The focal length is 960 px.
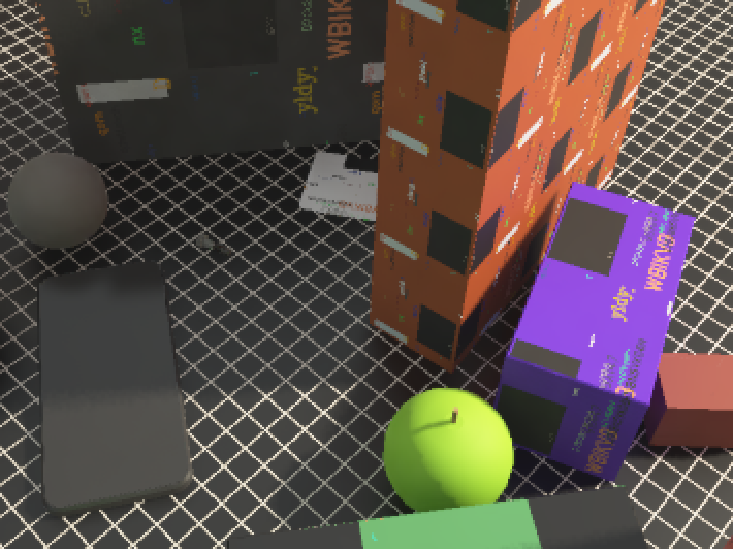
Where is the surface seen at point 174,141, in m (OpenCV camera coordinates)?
(-0.125, -0.087, 0.616)

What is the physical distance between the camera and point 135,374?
1.671 feet

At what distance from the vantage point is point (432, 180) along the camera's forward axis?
43.4cm

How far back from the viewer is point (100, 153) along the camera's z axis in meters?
0.615

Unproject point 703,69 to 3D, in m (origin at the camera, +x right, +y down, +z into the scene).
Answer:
(0.250, -0.153, 0.707)

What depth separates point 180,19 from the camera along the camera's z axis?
0.546m

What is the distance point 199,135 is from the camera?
61.6 centimetres

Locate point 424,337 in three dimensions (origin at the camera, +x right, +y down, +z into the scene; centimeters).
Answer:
(3.1, 3.3, 52.0)

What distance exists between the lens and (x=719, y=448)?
50.3cm

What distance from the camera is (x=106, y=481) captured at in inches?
18.49

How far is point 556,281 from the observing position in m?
0.477

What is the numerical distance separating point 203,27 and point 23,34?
227mm

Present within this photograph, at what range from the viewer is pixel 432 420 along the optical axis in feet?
1.453
